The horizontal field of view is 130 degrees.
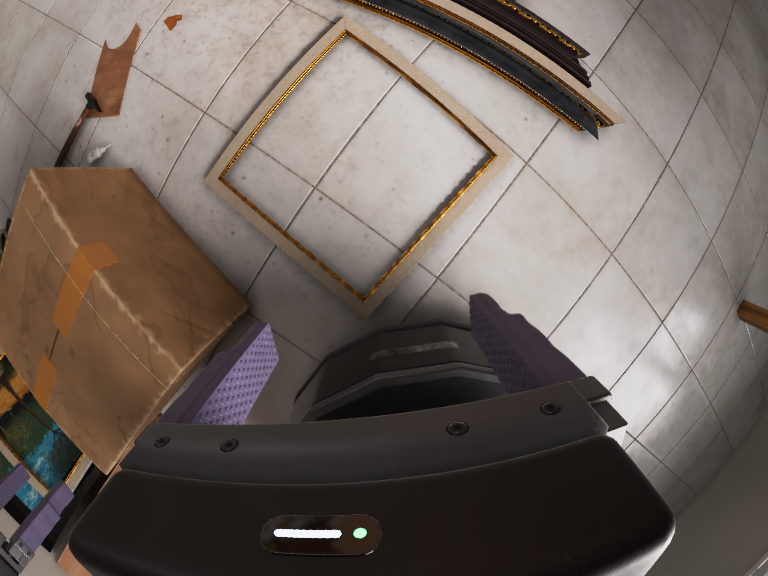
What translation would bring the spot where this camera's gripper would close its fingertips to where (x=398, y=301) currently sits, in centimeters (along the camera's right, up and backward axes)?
(3.7, -0.5, -50.2)

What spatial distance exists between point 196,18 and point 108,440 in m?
0.89

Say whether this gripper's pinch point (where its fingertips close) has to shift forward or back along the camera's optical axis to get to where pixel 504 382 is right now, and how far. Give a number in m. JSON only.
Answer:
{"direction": "back", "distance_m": 0.055}

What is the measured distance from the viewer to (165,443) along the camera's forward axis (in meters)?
0.07

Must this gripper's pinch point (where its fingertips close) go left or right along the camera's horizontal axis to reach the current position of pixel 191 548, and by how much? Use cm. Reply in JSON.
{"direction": "left", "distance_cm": 2.4}

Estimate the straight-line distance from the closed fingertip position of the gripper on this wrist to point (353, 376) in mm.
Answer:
341

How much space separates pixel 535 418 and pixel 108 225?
0.63m

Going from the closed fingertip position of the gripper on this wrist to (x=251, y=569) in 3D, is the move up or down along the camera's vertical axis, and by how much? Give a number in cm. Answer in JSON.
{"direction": "down", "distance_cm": 1.8}

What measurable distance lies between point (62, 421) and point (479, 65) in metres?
1.12

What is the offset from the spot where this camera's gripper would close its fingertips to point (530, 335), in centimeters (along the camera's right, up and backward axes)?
(6.3, 0.5, 6.5)

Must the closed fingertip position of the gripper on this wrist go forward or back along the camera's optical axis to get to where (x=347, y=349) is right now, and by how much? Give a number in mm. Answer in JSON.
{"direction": "forward", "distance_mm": 435}

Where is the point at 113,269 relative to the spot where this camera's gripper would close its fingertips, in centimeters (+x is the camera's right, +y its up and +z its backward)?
(-39.3, 5.0, -20.7)

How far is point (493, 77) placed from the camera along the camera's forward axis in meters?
0.56

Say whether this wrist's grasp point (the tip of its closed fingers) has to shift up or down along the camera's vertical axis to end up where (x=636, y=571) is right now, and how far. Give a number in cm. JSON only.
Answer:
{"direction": "down", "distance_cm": 2.1}

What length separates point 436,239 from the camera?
0.64 m

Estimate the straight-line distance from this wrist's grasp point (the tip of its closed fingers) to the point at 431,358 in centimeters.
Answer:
32.6

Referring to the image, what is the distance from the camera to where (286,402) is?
752 millimetres

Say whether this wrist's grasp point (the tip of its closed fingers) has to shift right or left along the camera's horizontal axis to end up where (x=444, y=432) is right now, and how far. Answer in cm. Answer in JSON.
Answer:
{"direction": "right", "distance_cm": 2.0}

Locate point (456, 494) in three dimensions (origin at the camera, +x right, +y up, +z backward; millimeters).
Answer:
(12, -33, -47)

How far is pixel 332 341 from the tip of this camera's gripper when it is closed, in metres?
0.54
